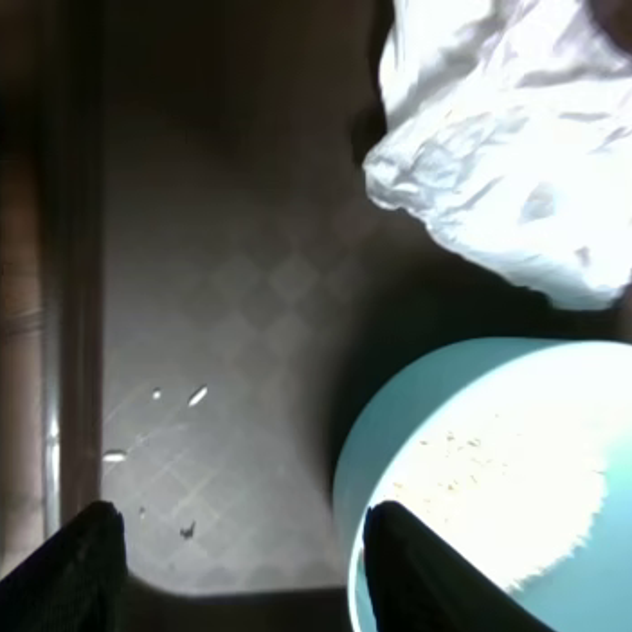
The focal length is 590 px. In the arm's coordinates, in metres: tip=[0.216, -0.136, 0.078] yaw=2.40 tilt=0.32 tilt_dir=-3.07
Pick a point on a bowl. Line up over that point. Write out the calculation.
Bowl: pixel (618, 596)
Going straight down, the gripper lands at: (175, 375)
Gap right in the picture: about 0.136 m
Gap up in the picture: about -0.070 m
Picture right, in the arm's axes = (cos(yaw), sin(yaw)) = (cos(2.40), sin(2.40)) = (-0.737, 0.675)
Picture up, in the arm's axes = (-sin(yaw), cos(yaw)) = (-0.675, -0.737)
Move = gap right * picture right + gap up * picture up = 0.136 * (-0.737, 0.675) + (-0.070) * (-0.675, -0.737) = (-0.053, 0.143) m
Target = tip + move = (0.216, -0.136) + (-0.053, 0.143) = (0.163, 0.007) m
Distance to move = sqrt((-0.053)^2 + 0.143^2) = 0.153 m
Lined up before moving (within 0.02 m)? 0.153 >= 0.02, so no
